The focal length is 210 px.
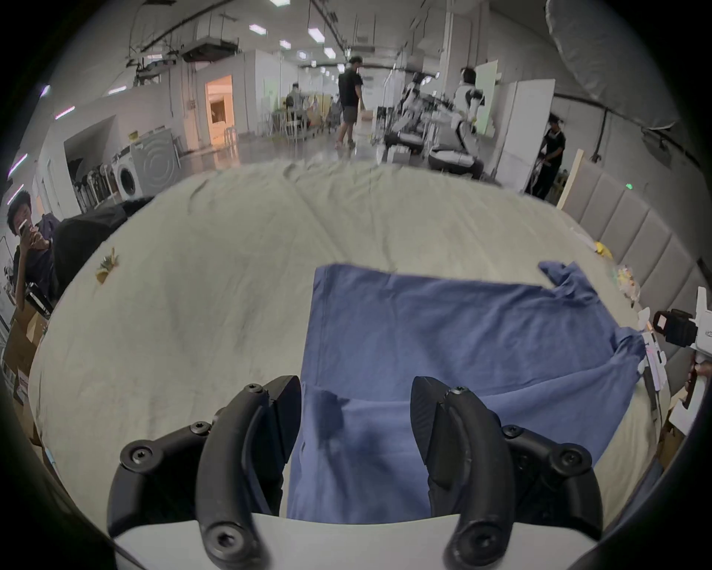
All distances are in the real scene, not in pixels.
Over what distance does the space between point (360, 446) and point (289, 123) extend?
5638 millimetres

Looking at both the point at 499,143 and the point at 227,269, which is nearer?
the point at 227,269

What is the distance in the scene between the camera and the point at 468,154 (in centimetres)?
218.8

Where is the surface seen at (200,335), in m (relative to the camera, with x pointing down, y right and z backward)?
(0.059, -0.185, -0.203)

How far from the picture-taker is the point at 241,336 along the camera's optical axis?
209 millimetres

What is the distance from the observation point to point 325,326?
22.6 centimetres

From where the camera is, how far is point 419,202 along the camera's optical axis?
1.598ft

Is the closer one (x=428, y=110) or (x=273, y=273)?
(x=273, y=273)

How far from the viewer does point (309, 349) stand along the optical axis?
20.6 centimetres

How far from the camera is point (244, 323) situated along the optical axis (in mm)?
221

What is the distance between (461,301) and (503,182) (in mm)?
3390

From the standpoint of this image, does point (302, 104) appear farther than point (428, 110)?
Yes

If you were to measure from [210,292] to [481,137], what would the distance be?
4545mm

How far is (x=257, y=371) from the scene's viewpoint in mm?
185

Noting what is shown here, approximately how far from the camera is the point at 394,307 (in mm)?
250

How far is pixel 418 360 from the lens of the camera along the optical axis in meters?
0.203

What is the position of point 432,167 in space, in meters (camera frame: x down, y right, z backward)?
(-1.574, 1.019, -2.411)

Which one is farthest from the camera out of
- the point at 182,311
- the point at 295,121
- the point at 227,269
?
the point at 295,121

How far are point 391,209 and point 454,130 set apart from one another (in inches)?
107.91

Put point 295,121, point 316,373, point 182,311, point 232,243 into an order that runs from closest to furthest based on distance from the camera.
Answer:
point 316,373 → point 182,311 → point 232,243 → point 295,121

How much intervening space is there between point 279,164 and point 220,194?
299mm

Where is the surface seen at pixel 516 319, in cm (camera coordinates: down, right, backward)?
(4.8, 23.3, -24.8)

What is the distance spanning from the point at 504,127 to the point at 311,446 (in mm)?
4034
